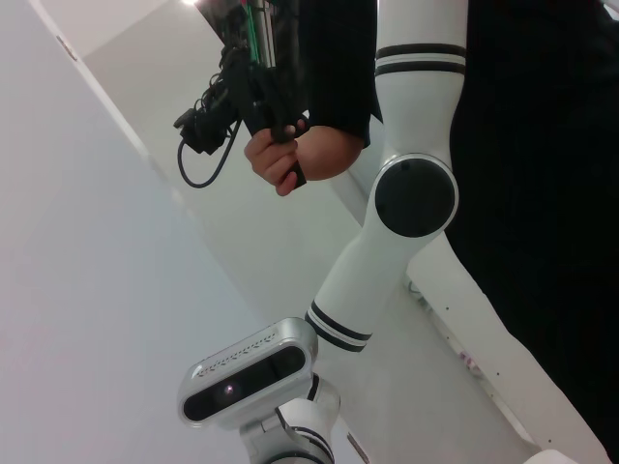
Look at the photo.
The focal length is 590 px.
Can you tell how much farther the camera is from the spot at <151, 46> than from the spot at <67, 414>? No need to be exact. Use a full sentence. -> Subtracting the depth of the spot at <67, 414> from that of the spot at <151, 46> gives 1.2 m.
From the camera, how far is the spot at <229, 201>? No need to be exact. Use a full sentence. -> The picture puts the spot at <229, 201> at a depth of 1.9 m.
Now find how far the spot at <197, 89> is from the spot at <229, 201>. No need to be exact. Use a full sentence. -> The actual distance between the spot at <229, 201> and the spot at <197, 89> is close to 0.4 m.
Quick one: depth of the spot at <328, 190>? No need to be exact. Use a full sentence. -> In camera coordinates, the spot at <328, 190> has a depth of 2.0 m.
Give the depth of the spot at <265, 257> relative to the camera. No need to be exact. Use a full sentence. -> Measured from the camera, the spot at <265, 257> is 1.9 m away.
